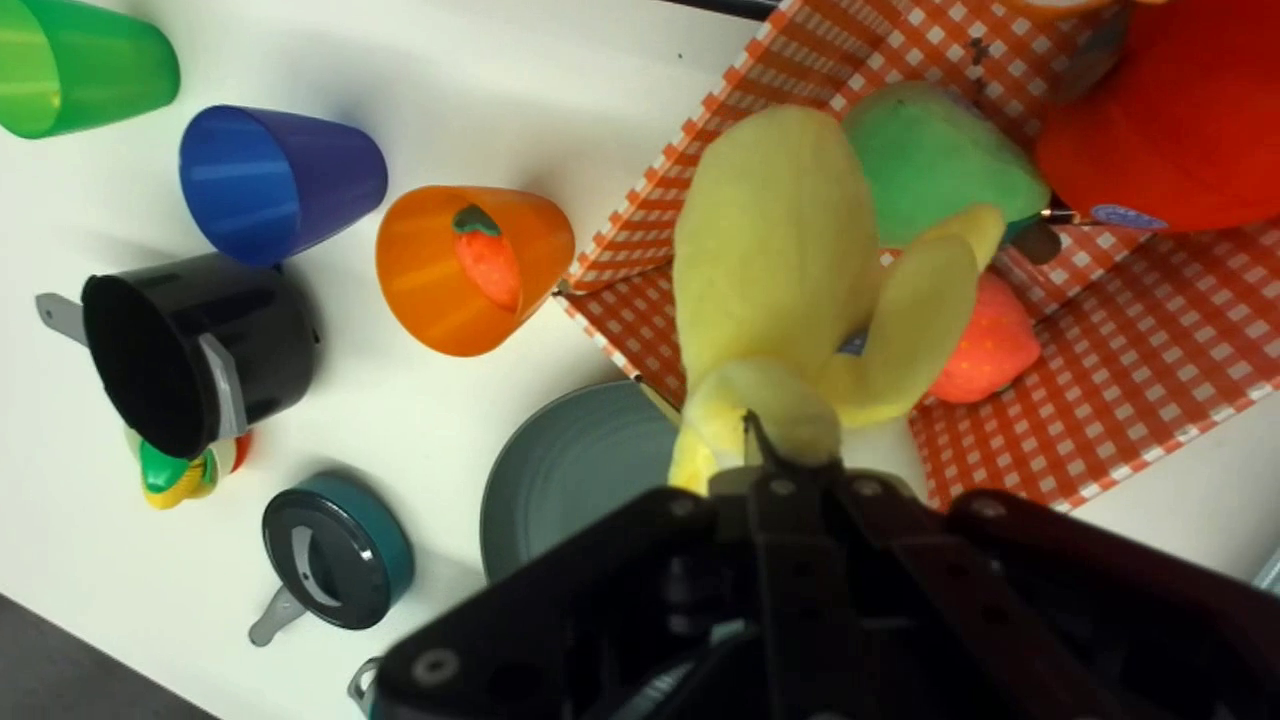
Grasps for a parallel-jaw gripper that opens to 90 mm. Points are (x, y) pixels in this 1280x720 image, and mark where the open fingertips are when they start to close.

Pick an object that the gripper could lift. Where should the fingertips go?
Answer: [[257, 91], [310, 264]]

